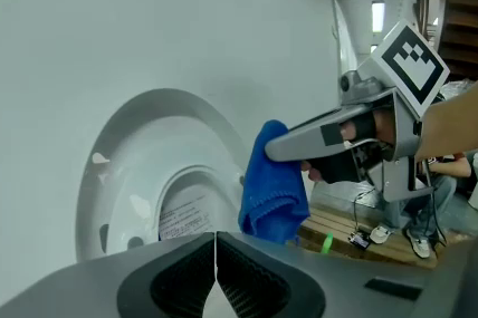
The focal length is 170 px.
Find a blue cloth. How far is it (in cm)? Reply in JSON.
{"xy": [275, 204], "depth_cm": 16.1}
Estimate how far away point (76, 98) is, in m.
0.223
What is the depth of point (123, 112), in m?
0.202
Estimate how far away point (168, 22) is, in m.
0.306
